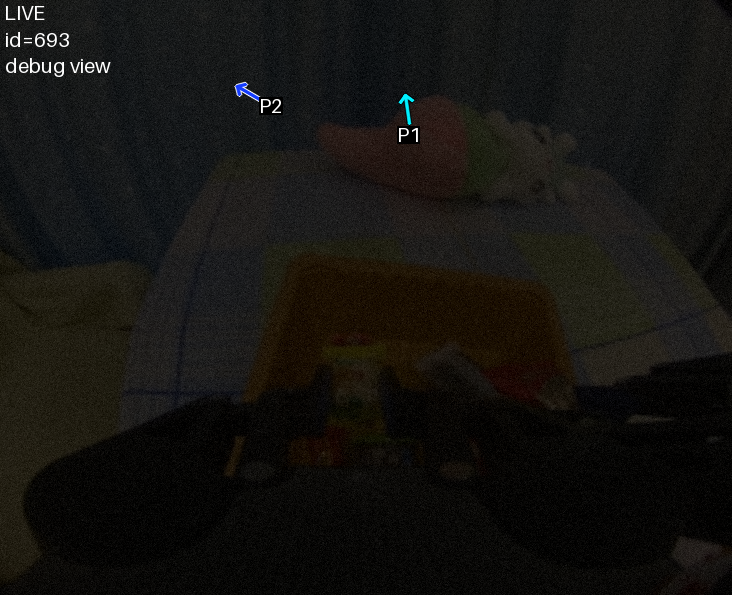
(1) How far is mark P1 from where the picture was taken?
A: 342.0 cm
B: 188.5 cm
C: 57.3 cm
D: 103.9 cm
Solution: C
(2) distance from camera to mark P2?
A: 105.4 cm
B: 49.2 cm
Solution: B
